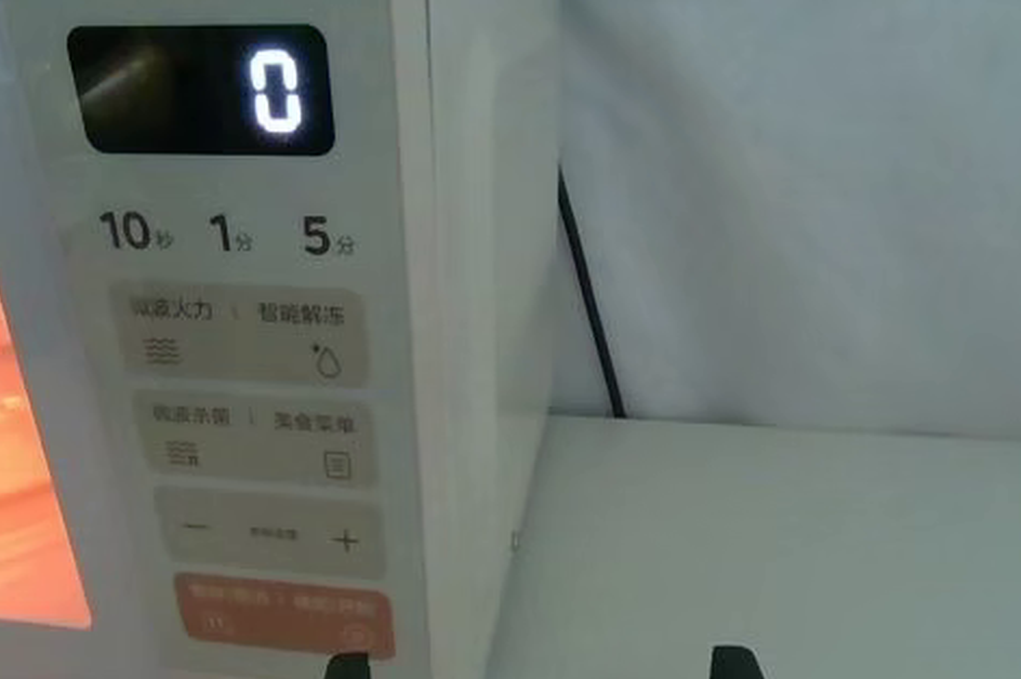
> From where this photo was taken, how far away is the orange-red key (centimetres)?
22cm
> From where this photo was taken, how far away is the display (centimetres)?
16cm
> length the orange-red key please
In centimetres, please.
6cm
> The display at column 273, row 94 from the orange-red key at column 280, row 619, distance (centimetres)?
13cm
